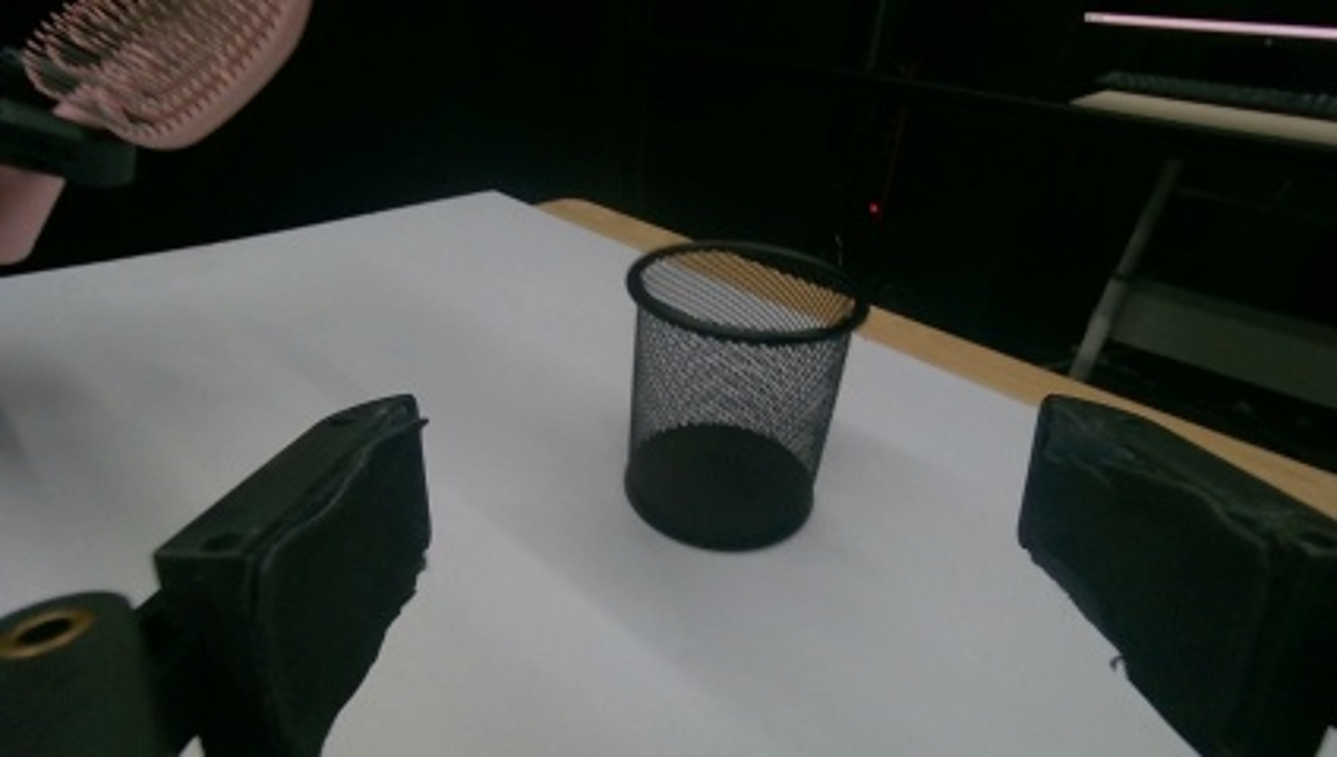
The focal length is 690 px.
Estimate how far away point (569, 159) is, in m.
1.537
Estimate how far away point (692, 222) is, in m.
1.702
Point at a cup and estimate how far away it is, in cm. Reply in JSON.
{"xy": [742, 411], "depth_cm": 24.1}
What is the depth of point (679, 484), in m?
0.267
